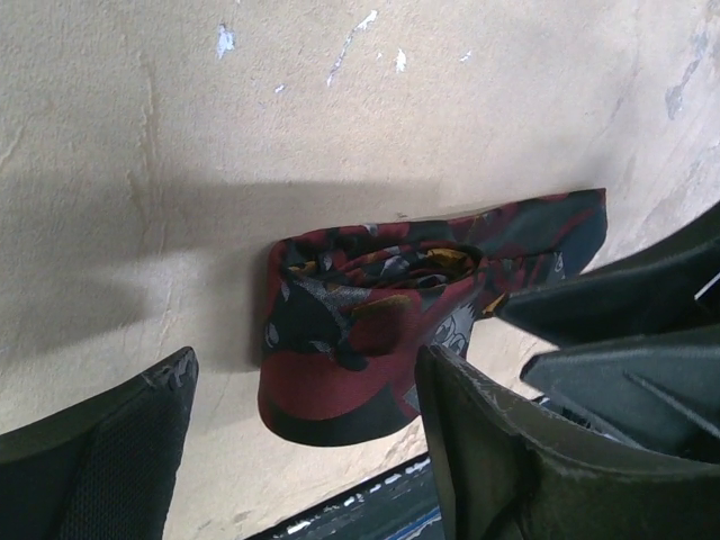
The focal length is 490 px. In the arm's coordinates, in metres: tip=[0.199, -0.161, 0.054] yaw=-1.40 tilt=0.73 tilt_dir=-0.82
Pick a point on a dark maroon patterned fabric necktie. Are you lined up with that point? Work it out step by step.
Dark maroon patterned fabric necktie: pixel (478, 253)
Where the gripper would land if it went straight down: (309, 351)
Offset right in the picture ~ 0.085 m
Offset up in the picture ~ 0.010 m
Picture right, in the arm's axes = (cos(yaw), sin(yaw)) = (cos(-1.40), sin(-1.40)) = (0.170, -0.985)
Picture up, in the arm's axes = (-sin(yaw), cos(yaw)) = (0.985, 0.170)
Move = offset right * picture right + offset up * picture up = 0.085 * (0.170, -0.985) + 0.010 * (0.985, 0.170) = (0.024, -0.082) m
Goal = tip + move = (0.199, -0.161) + (0.024, -0.082) = (0.223, -0.243) m
Distance to move = sqrt(0.024**2 + (-0.082)**2) = 0.085 m
Lined up (within 0.02 m)? 0.085 >= 0.02, so no
